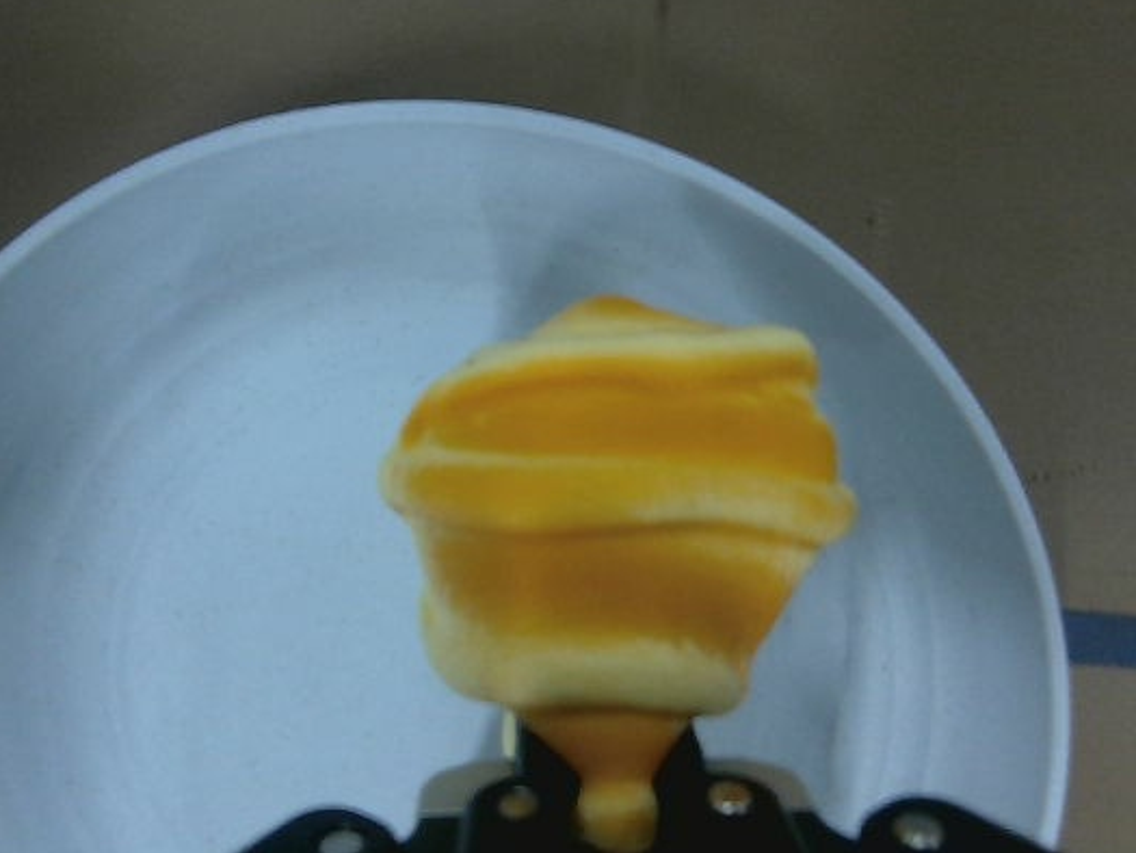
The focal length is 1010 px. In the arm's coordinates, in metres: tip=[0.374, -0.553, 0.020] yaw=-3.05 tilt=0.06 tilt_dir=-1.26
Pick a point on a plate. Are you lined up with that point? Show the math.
Plate: at (122, 572)
Spot straight below the gripper: (593, 720)
Offset right in the image ≈ -0.080 m
Offset up in the image ≈ 0.021 m
Image right, in the arm's axes = (cos(yaw), sin(yaw)) = (cos(-3.05), sin(-3.05)) = (-0.996, -0.091)
Image up, in the arm's axes = (-sin(yaw), cos(yaw)) = (0.091, -0.996)
Move = offset right · image right + offset up · image up = -0.080 · (-0.996, -0.091) + 0.021 · (0.091, -0.996) = (0.082, -0.014) m
Goal = tip + move = (0.374, -0.553) + (0.082, -0.014) = (0.456, -0.567) m
Length of the move = √(0.082² + (-0.014)²) = 0.083 m
Lined up (within 0.02 m)? 0.083 ≥ 0.02, so no
